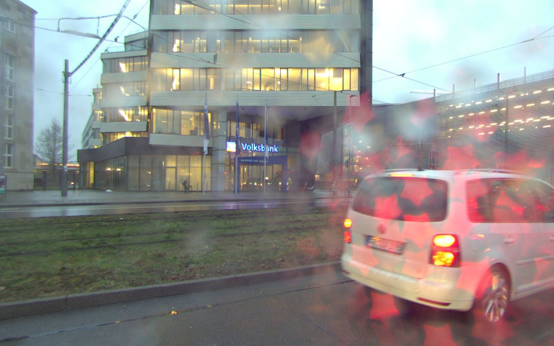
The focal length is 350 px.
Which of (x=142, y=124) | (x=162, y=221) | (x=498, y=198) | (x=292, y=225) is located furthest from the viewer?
(x=142, y=124)

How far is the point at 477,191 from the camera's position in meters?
3.73

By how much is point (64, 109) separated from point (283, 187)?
2213 cm

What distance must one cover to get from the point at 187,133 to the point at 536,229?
115ft

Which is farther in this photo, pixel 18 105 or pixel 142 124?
pixel 142 124

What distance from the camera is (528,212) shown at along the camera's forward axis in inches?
162

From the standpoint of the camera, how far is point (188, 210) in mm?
14203

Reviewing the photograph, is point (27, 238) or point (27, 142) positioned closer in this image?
point (27, 238)

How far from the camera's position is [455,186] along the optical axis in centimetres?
355

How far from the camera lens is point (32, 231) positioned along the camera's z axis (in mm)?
8724

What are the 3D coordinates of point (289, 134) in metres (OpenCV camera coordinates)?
(1.52, -4.76, 45.57)

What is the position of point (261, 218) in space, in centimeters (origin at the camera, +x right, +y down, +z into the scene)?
(-51, 147, 1186)

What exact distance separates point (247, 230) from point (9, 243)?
4950 millimetres

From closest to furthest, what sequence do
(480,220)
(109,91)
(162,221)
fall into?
1. (480,220)
2. (162,221)
3. (109,91)

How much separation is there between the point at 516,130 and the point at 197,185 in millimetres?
70809

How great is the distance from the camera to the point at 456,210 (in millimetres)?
3438

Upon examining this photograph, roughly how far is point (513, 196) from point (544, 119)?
3341 inches

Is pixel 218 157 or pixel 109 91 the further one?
pixel 109 91

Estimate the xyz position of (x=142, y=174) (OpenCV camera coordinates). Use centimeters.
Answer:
(-1452, 12, 3827)

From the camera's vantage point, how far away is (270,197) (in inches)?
942

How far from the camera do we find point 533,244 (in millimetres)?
4071

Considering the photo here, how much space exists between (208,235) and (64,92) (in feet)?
69.6

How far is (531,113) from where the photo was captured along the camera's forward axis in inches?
2992
